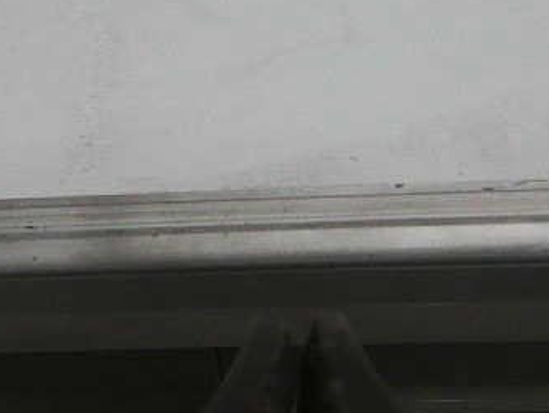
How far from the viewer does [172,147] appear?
0.21m

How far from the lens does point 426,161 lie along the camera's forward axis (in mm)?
205

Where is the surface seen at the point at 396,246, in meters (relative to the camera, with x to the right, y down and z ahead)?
(0.031, 0.010, 0.204)

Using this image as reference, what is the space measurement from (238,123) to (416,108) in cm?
4.6

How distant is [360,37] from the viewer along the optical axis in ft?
0.68

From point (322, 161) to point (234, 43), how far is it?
3.9cm

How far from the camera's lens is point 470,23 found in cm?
20.5

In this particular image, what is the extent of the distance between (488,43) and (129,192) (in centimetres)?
10.0

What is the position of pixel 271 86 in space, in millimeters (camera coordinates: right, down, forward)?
(-1, -31, 210)

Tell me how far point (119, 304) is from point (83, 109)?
52 mm

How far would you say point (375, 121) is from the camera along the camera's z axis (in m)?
0.21

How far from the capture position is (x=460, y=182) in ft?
0.67

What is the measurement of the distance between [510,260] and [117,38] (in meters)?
0.12

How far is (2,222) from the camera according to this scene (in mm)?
217

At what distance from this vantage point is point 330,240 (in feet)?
0.68

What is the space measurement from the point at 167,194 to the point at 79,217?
0.078 feet

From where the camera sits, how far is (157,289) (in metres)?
0.21

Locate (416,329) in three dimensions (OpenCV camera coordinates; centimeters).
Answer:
(3.7, 3.1, 21.2)
